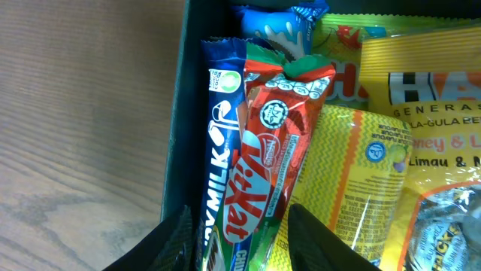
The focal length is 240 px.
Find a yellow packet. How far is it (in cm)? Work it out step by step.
Position in the image: (351, 178)
Endpoints: (303, 167), (398, 195)
Size in pixels = √((398 - 303)² + (195 - 167)²) = 99 px
True size ≈ 3.9 cm
Depth = focal length · true size / size in pixels = 240 · 3.9 / 99 = 9.5 cm
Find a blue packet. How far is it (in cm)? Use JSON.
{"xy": [284, 26], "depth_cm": 12.3}
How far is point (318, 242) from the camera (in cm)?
6.3
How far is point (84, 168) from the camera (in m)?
0.214
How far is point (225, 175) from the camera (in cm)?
11.3
